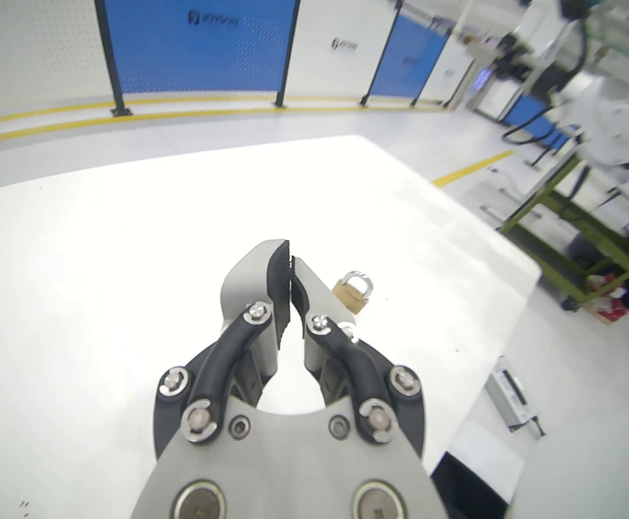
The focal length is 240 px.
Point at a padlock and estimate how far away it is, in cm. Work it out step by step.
Location: (349, 294)
Edge pixels: (342, 277), (367, 302)
Size in the image = √((367 - 342)² + (302 - 277)²) = 35 px
Real size ≈ 4.4 cm
Depth = focal length × real size / size in the image = 240 × 4.4 / 35 = 30.2 cm
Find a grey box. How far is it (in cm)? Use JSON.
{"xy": [511, 399], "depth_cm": 87.3}
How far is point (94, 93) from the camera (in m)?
1.457
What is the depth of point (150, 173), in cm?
39.1
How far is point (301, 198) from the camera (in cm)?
44.3
